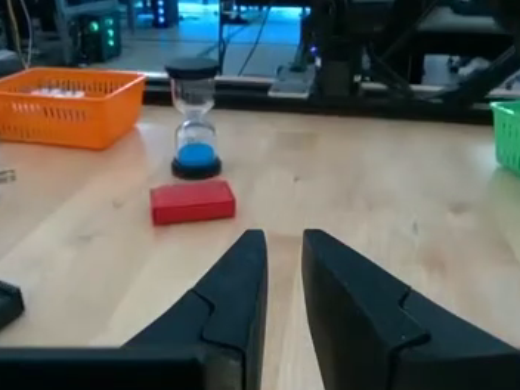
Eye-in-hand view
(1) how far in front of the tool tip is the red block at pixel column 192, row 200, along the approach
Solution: ~22.5 centimeters
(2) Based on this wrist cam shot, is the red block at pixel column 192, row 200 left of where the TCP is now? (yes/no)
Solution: yes
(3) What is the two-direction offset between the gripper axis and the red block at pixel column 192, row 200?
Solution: 4.3 centimeters left / 9.2 centimeters down
